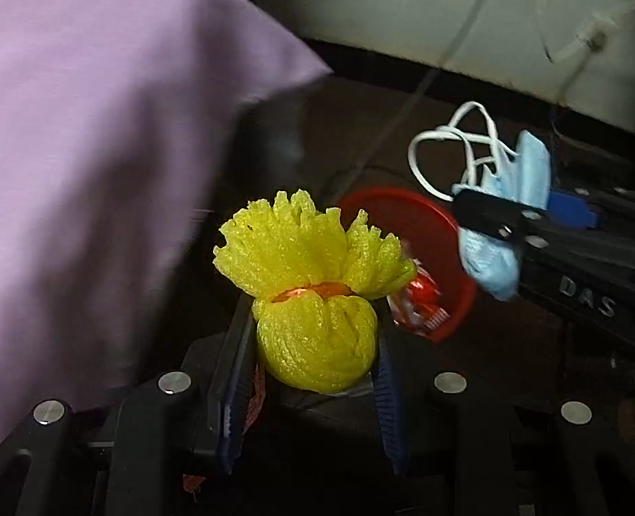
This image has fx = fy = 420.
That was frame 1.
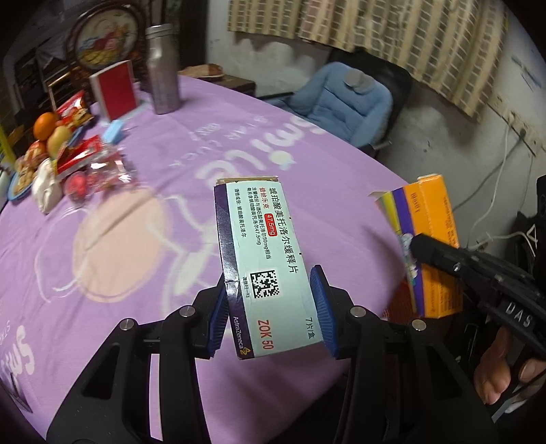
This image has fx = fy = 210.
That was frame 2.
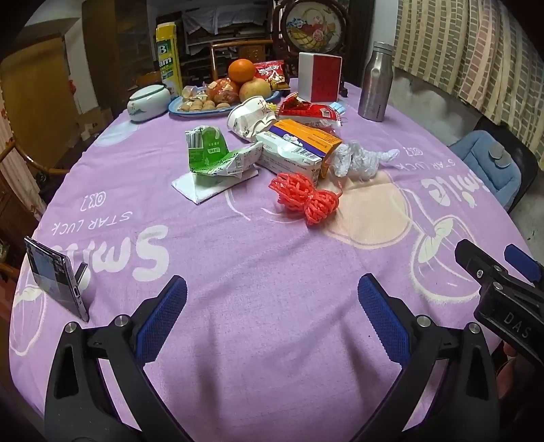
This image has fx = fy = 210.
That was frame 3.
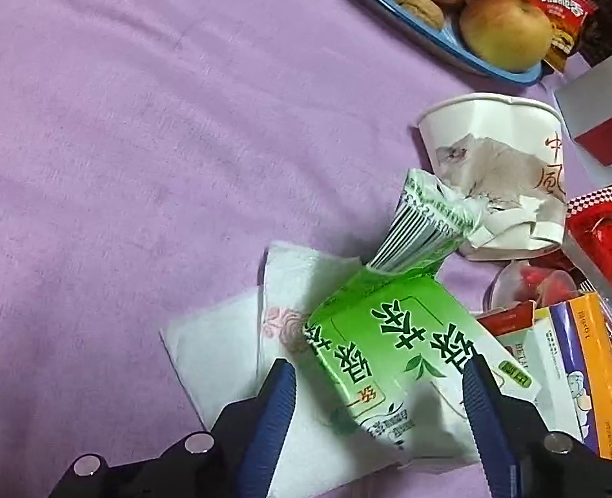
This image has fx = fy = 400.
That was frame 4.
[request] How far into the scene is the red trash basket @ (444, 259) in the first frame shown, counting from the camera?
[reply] 0.555 meters
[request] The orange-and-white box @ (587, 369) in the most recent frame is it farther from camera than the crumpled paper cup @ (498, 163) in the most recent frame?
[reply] no
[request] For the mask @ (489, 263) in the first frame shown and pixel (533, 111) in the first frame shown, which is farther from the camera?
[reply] pixel (533, 111) in the first frame shown
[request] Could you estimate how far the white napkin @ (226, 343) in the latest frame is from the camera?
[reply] 0.132 meters
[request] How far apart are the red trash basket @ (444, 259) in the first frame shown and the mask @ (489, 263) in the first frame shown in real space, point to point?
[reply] 0.392 meters
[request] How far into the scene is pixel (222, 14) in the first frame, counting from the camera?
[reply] 0.200 meters
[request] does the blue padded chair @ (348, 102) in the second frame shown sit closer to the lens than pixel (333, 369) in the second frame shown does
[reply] no
